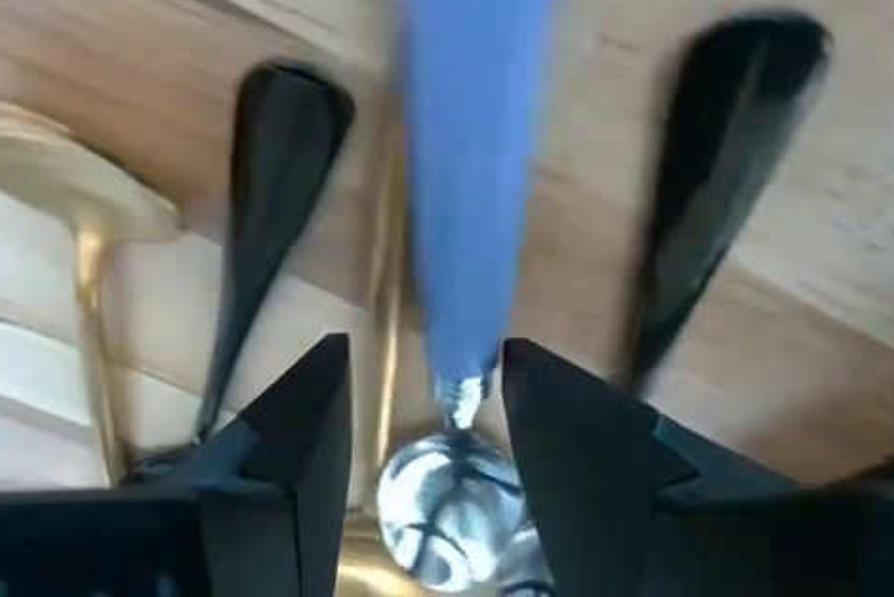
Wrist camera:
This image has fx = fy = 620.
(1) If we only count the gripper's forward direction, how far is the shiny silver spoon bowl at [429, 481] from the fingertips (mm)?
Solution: 8 millimeters
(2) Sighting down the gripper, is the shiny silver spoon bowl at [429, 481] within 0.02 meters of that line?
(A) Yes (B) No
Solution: B
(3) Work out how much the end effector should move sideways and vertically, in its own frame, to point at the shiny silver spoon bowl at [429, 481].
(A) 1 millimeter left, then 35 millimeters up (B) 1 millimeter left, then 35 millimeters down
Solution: B
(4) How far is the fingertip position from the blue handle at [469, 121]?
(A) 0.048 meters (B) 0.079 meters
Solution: A
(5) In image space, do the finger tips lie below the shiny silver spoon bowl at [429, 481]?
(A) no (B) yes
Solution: A
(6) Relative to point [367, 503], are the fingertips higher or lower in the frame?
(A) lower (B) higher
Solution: B
